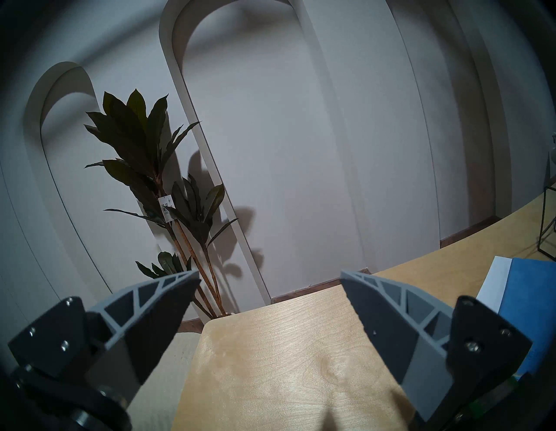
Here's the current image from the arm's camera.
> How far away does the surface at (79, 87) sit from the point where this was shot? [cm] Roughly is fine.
Around 117 centimetres.
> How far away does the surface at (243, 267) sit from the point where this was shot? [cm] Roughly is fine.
Around 137 centimetres.
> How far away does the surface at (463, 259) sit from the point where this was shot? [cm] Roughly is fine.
Around 38 centimetres.
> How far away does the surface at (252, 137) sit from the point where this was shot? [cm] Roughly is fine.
Around 131 centimetres.
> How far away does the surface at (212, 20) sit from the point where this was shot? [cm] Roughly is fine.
Around 110 centimetres.
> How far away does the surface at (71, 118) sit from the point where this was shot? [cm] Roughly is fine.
Around 123 centimetres.
